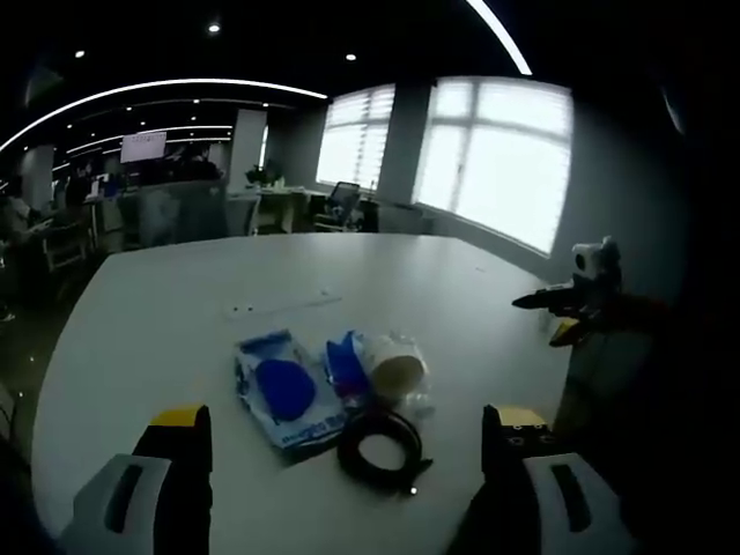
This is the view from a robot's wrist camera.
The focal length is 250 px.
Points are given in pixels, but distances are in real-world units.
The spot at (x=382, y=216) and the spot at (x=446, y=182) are 129.2 centimeters apart.
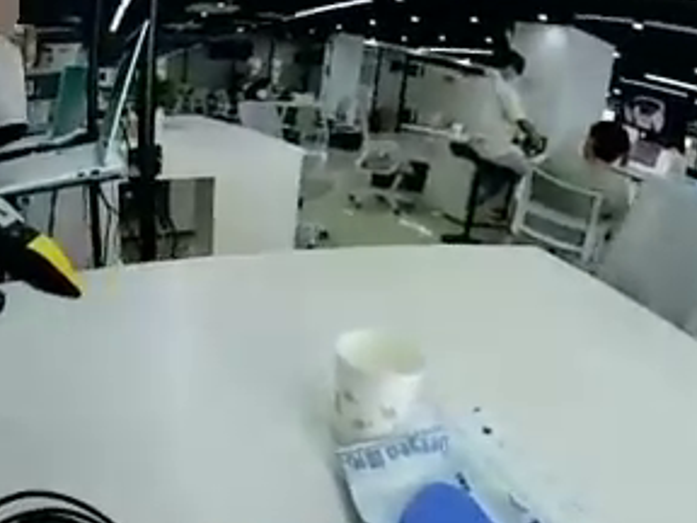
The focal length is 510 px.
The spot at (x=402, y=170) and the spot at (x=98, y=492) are 478.8 centimeters apart.
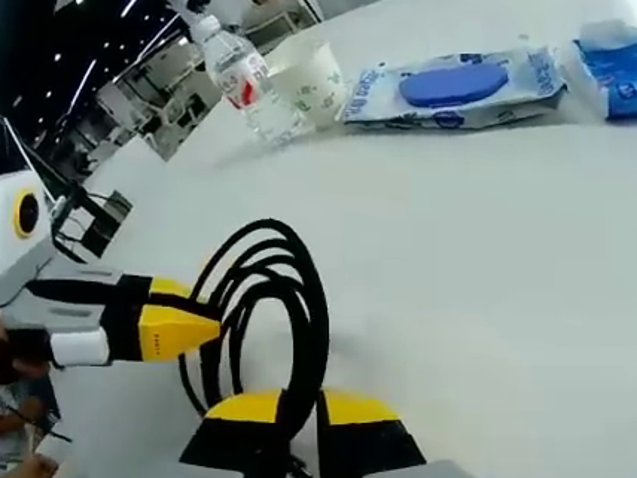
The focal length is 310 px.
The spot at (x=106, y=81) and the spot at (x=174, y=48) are 150.3 centimeters apart.
